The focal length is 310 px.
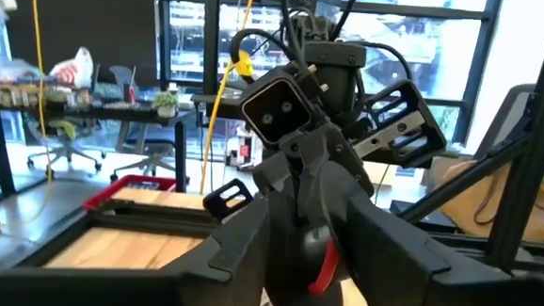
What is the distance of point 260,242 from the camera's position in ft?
0.272

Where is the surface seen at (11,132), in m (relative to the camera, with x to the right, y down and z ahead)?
(-2.762, -0.220, 3.208)

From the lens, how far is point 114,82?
317.0 centimetres

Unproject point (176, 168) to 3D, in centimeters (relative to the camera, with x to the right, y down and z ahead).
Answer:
(-70.3, 11.1, 224.2)

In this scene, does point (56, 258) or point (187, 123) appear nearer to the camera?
point (56, 258)

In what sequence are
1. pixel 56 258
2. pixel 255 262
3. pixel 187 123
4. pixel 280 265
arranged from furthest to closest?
pixel 187 123, pixel 56 258, pixel 280 265, pixel 255 262

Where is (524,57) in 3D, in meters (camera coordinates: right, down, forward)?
(2.120, -0.798, 2.534)

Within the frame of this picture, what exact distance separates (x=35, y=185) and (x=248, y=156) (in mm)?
1951

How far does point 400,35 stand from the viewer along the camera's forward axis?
9.917 feet

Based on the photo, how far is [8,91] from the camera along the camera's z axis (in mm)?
1801

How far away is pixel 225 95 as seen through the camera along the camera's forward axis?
0.941 m

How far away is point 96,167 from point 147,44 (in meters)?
1.359

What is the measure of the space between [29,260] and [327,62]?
1.594 ft

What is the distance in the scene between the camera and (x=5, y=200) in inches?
93.43

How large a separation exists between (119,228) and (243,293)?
1.867 ft

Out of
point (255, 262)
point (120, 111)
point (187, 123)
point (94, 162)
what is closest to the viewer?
point (255, 262)

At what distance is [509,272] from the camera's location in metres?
0.505

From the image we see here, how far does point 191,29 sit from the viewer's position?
3.213 m

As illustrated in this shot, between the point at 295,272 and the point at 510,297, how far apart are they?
8.7 cm

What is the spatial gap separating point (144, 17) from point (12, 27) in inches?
54.33

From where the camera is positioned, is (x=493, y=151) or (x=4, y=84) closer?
(x=493, y=151)

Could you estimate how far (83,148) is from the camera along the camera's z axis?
323.9 cm

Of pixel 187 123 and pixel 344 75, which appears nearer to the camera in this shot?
pixel 344 75
